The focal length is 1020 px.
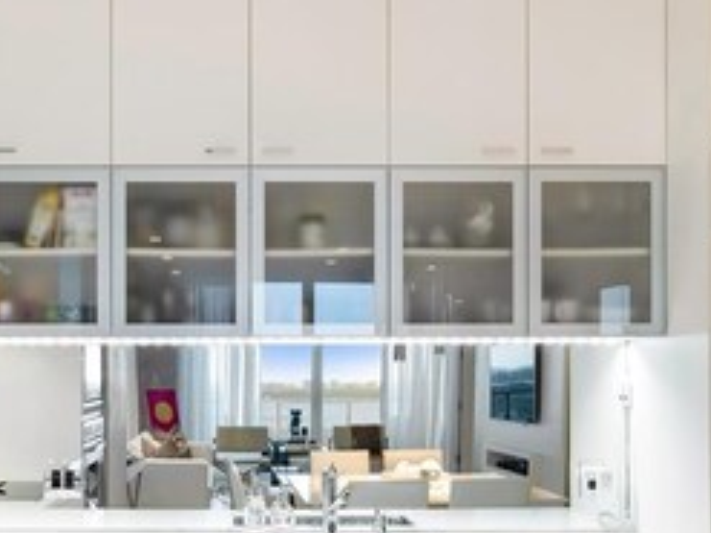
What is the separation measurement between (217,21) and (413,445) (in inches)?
60.1

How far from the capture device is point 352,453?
3485 mm

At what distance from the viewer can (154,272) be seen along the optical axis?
10.1 ft

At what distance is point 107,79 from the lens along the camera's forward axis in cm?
309

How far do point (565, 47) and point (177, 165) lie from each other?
123 cm

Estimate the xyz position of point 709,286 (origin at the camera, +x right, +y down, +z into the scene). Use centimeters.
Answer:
(96, 7, 294)

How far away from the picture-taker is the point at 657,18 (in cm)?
329

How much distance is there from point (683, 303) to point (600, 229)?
1.11 feet

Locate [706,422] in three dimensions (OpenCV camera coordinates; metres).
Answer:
(0.96, 0.44, 2.90)

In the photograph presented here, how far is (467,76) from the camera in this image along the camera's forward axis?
3214mm

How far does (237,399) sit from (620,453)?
4.24 feet

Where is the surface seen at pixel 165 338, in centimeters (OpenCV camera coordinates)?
(-58, 22, 308)

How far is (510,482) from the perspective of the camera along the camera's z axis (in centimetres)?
356

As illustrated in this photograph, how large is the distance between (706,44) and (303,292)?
1320 millimetres

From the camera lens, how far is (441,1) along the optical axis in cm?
323

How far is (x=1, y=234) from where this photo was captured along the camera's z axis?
304 cm

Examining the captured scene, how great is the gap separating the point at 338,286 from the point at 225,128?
588mm

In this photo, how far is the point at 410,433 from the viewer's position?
349 centimetres
